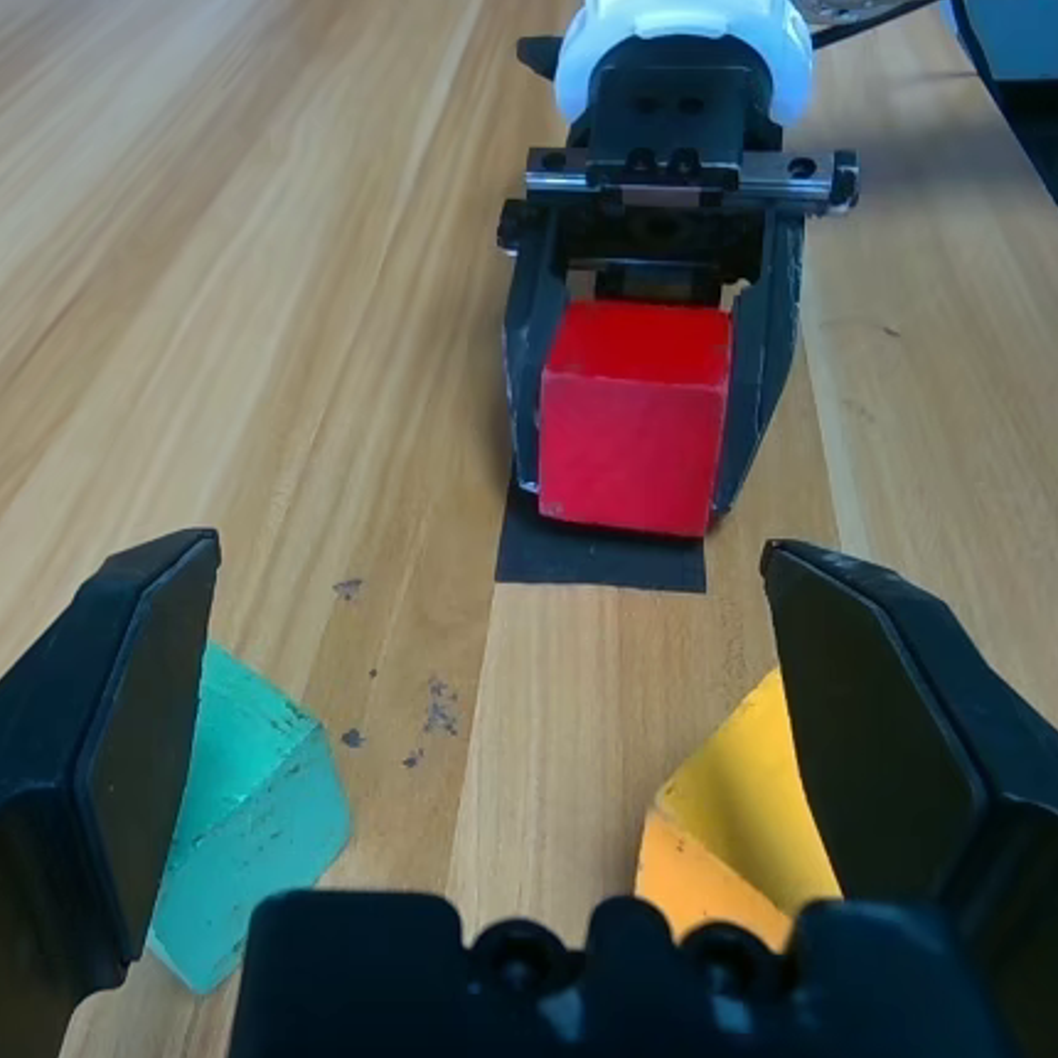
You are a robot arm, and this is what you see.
If you cut the photo vertically between the green block @ (262, 823) and the yellow block @ (731, 842), would the yellow block @ (731, 842) be on the left-hand piece?
no
To slip past the yellow block @ (731, 842) without contact, should the gripper travel along the right or left part of the frame?
left
If the camera were focused on the yellow block @ (731, 842), would switching to the red block @ (633, 399) mean focusing nearer?
no
In which direction, left or right, would the green block @ (262, 823) travel across the frame if it were brought toward the middle?
right
Scanning this photo from top to bottom, which do you reach first, the green block @ (262, 823) or the red block @ (633, 399)?
the red block
